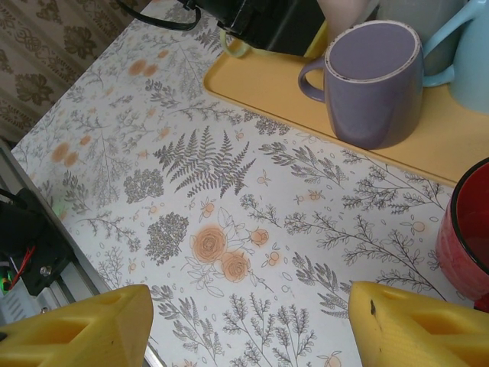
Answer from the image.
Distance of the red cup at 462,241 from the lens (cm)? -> About 16.5 centimeters
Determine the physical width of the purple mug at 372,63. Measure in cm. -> About 10.0 centimeters
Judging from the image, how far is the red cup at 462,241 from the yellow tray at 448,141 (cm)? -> About 14.6 centimeters
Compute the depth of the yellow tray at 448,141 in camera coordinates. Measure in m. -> About 0.274 meters
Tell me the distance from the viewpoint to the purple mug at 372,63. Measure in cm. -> About 24.4 centimeters
